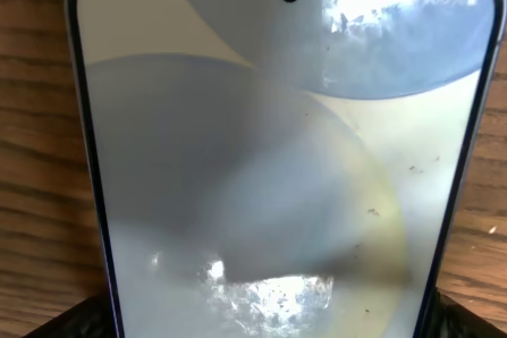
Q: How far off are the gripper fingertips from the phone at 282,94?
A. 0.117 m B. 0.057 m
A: B. 0.057 m
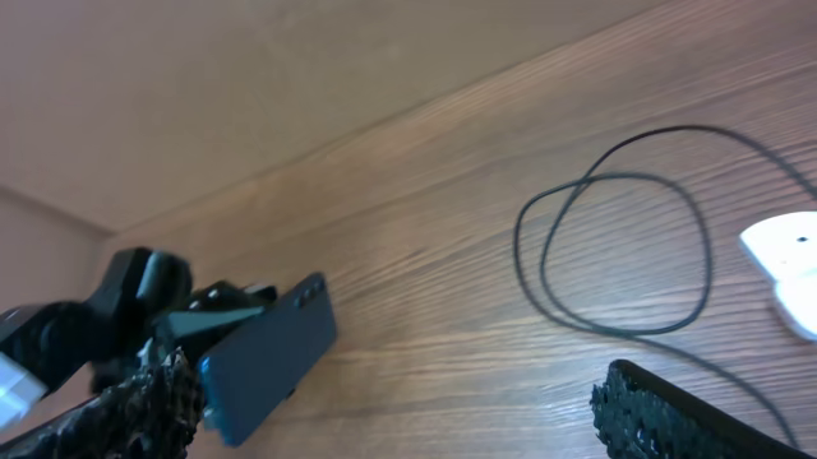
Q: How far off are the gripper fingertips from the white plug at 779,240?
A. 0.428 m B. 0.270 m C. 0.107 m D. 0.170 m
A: A. 0.428 m
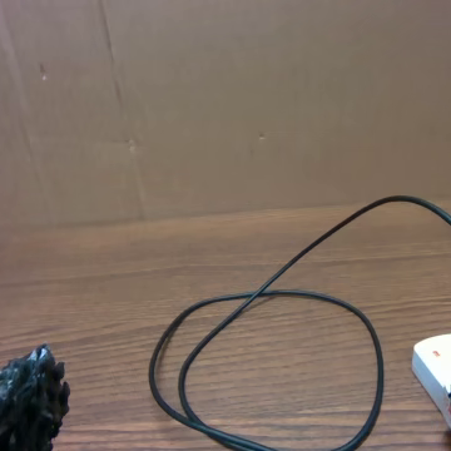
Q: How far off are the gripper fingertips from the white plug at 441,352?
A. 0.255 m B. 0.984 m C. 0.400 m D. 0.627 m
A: A. 0.255 m
